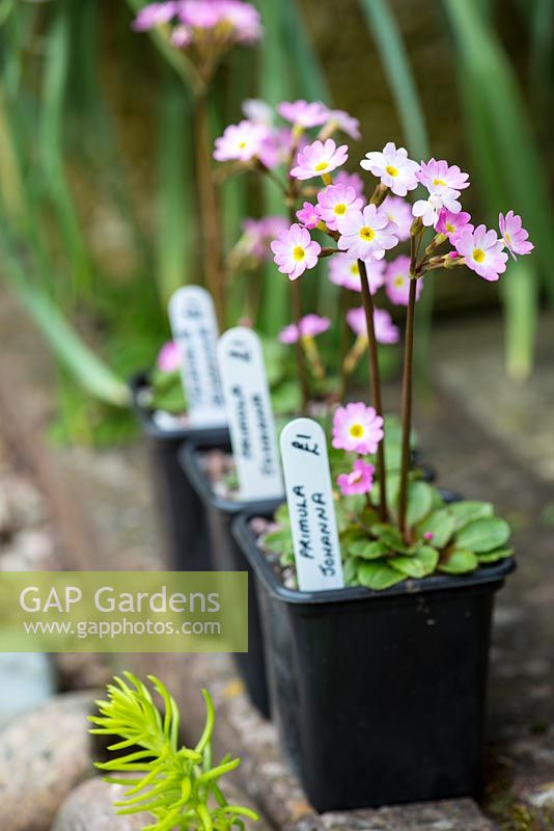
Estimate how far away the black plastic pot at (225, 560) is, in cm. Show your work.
Edge pixels: (191, 441), (268, 719)
True size ~ 11.7 cm
Apparent size = sqrt((268 - 191)**2 + (719 - 441)**2) = 288 px
Focal length ~ 1950 px
Depth = focal length * true size / apparent size = 1950 * 11.7 / 288 = 79.2 cm
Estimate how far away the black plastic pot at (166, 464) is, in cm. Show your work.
Edge pixels: (149, 372), (189, 571)
True size ~ 9.2 cm
Apparent size = sqrt((189 - 149)**2 + (571 - 372)**2) = 203 px
Depth = focal length * true size / apparent size = 1950 * 9.2 / 203 = 88.4 cm
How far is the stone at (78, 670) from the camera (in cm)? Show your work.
Edge pixels: (54, 673), (113, 668)
True size ~ 3.0 cm
Apparent size = sqrt((113 - 54)**2 + (673 - 668)**2) = 59 px
Depth = focal length * true size / apparent size = 1950 * 3.0 / 59 = 99.2 cm
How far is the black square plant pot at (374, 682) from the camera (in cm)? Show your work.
Edge pixels: (235, 520), (474, 794)
True size ~ 13.2 cm
Apparent size = sqrt((474 - 235)**2 + (794 - 520)**2) = 364 px
Depth = focal length * true size / apparent size = 1950 * 13.2 / 364 = 70.7 cm
